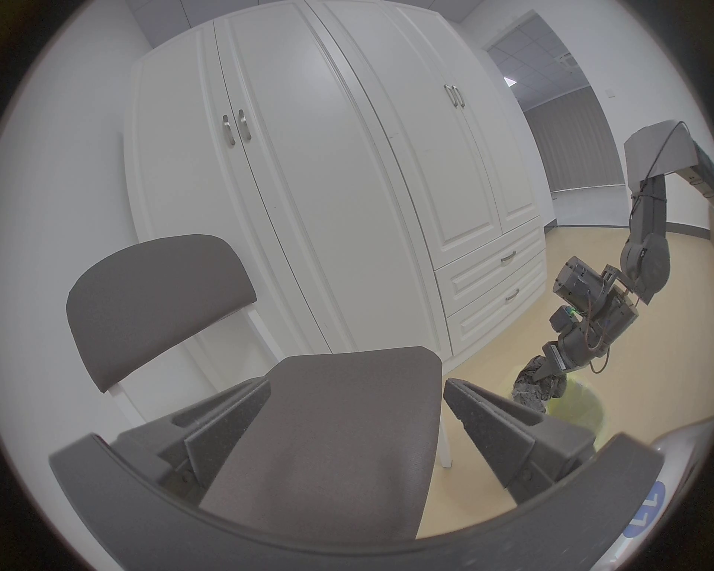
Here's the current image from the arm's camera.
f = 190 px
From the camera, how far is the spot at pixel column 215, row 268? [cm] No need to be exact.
Roughly 36 cm from the viewpoint.
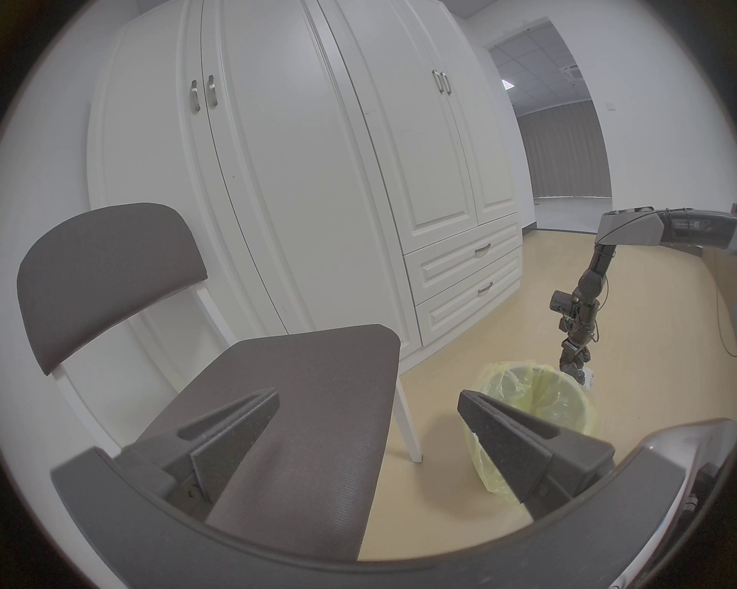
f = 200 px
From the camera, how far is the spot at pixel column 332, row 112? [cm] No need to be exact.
Roughly 41 cm from the viewpoint.
